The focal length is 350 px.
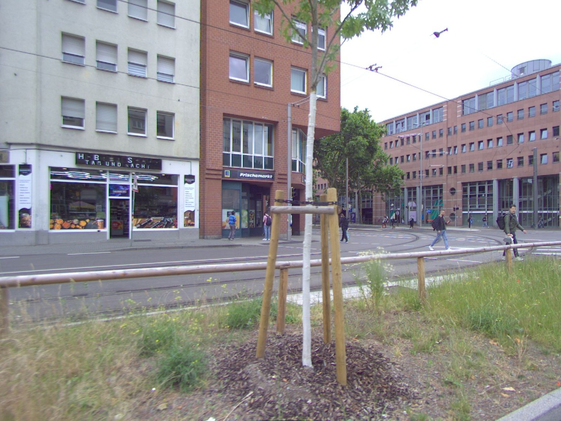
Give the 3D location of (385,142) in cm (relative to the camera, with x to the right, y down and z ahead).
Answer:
(2110, -1305, 6872)

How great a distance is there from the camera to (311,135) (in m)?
3.04

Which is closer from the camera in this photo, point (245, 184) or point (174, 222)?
point (174, 222)

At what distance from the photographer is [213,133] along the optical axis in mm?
20424

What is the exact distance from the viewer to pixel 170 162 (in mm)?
19309

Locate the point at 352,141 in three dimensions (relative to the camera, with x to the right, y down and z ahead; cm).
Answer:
(867, -793, 4143)

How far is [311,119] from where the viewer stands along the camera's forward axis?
3.06m

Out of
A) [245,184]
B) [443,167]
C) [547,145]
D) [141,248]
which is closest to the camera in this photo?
[141,248]

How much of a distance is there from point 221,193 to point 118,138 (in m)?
8.47

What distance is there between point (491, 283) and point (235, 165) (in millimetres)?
17827

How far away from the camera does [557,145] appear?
43.1m

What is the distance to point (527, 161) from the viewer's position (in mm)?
49396

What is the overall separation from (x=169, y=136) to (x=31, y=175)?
658 centimetres

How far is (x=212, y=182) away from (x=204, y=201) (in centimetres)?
118

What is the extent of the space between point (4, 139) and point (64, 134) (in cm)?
239

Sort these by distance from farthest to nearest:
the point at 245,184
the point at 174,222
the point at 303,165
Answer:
the point at 245,184
the point at 174,222
the point at 303,165

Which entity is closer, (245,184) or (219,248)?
(219,248)

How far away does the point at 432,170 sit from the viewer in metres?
60.5

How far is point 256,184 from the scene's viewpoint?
25.6 meters

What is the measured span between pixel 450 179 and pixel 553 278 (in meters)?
56.6

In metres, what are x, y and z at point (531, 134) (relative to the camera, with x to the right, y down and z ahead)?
(33.70, -9.80, 45.68)

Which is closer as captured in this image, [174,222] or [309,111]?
[309,111]

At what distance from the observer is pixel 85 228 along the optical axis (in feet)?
57.2
